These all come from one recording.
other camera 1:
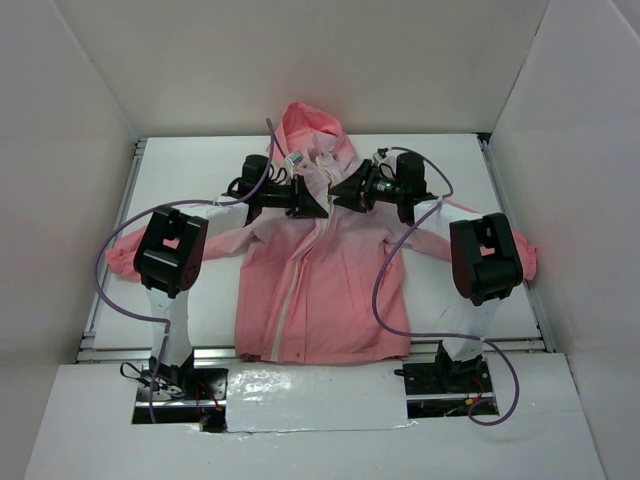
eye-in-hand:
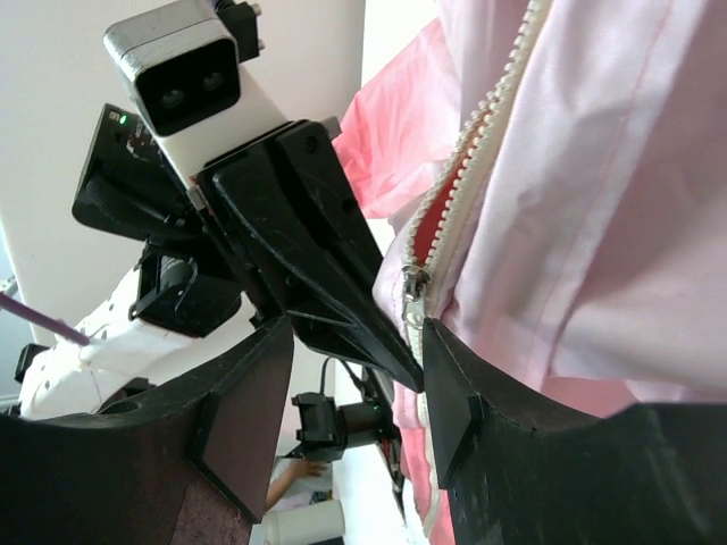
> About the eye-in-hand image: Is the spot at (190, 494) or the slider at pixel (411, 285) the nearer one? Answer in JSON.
{"value": "spot at (190, 494)"}
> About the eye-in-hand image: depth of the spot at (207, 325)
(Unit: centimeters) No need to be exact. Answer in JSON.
{"value_cm": 33}
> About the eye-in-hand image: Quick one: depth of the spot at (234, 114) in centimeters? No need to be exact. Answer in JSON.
{"value_cm": 20}
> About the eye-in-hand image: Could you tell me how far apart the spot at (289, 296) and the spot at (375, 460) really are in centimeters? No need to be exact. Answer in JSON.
{"value_cm": 61}
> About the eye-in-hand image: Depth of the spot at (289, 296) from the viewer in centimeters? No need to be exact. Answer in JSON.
{"value_cm": 22}
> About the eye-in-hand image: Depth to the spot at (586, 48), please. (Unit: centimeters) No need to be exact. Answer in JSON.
{"value_cm": 11}
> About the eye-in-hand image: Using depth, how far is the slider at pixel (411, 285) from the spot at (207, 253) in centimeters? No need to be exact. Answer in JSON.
{"value_cm": 19}
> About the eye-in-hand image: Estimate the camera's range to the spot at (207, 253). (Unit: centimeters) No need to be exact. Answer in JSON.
{"value_cm": 29}
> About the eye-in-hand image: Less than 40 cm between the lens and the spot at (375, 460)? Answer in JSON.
{"value": false}
